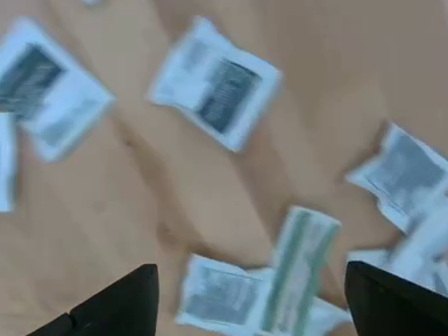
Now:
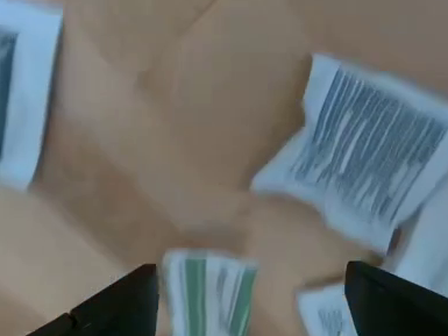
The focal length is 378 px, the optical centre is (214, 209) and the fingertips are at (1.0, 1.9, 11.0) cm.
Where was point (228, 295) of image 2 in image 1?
[318, 239]
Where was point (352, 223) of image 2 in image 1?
[391, 211]
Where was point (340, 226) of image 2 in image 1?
[385, 211]
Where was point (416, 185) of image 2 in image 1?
[425, 198]
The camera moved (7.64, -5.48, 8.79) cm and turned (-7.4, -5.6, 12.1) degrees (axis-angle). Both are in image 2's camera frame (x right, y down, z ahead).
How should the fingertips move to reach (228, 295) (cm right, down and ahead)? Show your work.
In image 1: (318, 239)
Lens distortion: small
Corrected for the turn = (318, 239) rotated by (7.4, 5.6, -12.1) degrees = (358, 163)
Disparity in y = 163 − 295 = -132 px
Pixels from centre = 163 − 209 = -46 px
Depth = (focal length × move down − pixels from centre × move ahead) / disparity = (378 × (-5.48) − (-46) × 8.79) / (-132) = (-2071.44 − (-404.34)) / (-132) = -1667.1 / (-132) = 12.6 cm
Right of the camera = (x − centre x) × depth / focal length = (228 − 214) × 12.6 / 378 = 0.5 cm
Down from the camera = (y − centre y) × depth / focal length = (295 − 209) × 12.6 / 378 = 2.9 cm
Offset = (right, down, depth) − fingertips = (0.5, 2.9, 12.6) − (1.0, 1.9, 11.0) = (-0.5, 1.0, 1.6) cm
Between the fingers? maybe
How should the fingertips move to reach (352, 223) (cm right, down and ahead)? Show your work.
In image 1: (391, 211)
Lens distortion: small
Corrected for the turn = (391, 211) rotated by (7.4, 5.6, -12.1) degrees = (432, 117)
Disparity in y = 117 − 223 = -106 px
Pixels from centre = 117 − 209 = -92 px
Depth = (focal length × move down − pixels from centre × move ahead) / disparity = (378 × (-5.48) − (-92) × 8.79) / (-106) = (-2071.44 − (-808.68)) / (-106) = -1262.76 / (-106) = 11.9 cm
Right of the camera = (x − centre x) × depth / focal length = (352 − 214) × 11.9 / 378 = 4.3 cm
Down from the camera = (y − centre y) × depth / focal length = (223 − 209) × 11.9 / 378 = 0.4 cm
Offset = (right, down, depth) − fingertips = (4.3, 0.4, 11.9) − (1.0, 1.9, 11.0) = (3.3, -1.5, 0.9) cm
Between the fingers? maybe
